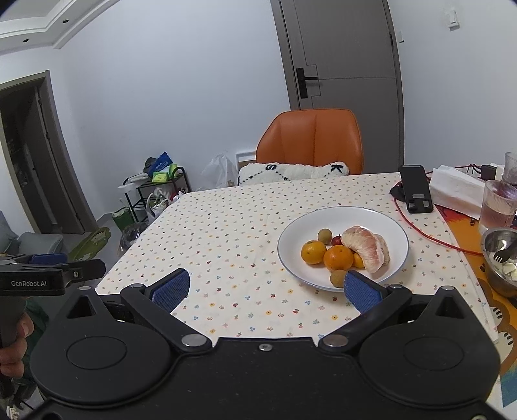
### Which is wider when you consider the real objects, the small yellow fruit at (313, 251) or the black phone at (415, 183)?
The black phone

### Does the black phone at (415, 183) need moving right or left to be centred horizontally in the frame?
Left

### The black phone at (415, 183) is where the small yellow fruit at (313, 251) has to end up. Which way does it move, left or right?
Right

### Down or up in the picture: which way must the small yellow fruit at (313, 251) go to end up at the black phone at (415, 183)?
Up

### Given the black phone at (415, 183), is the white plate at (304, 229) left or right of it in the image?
Left

